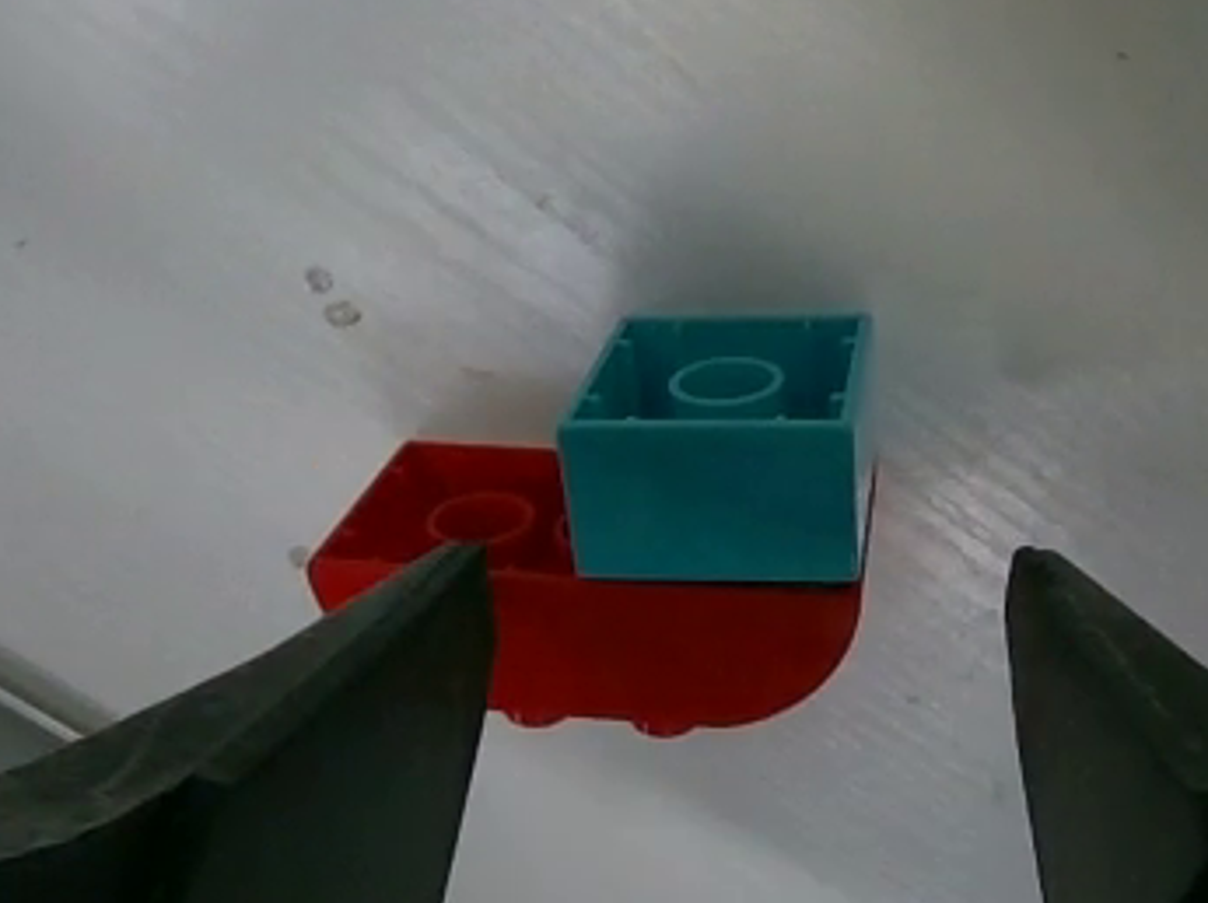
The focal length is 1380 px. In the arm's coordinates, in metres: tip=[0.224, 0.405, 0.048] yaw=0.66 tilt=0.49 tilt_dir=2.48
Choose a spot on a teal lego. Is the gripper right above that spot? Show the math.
Teal lego: at (716, 449)
Spot straight below the gripper: (743, 579)
Error right in the image: about -0.002 m
Error up in the image: about 0.017 m
Image right, in the arm's axes = (cos(yaw), sin(yaw)) = (cos(0.66), sin(0.66)) = (0.790, 0.613)
Image up, in the arm's axes = (-sin(yaw), cos(yaw)) = (-0.613, 0.790)
Move = error right * image right + error up * image up = -0.002 * (0.790, 0.613) + 0.017 * (-0.613, 0.790) = (-0.012, 0.012) m
Target = tip + move = (0.224, 0.405) + (-0.012, 0.012) = (0.212, 0.417) m
Length of the move = sqrt((-0.012)^2 + 0.012^2) = 0.017 m
Lined up (within 0.02 m)? 0.017 < 0.02, so yes
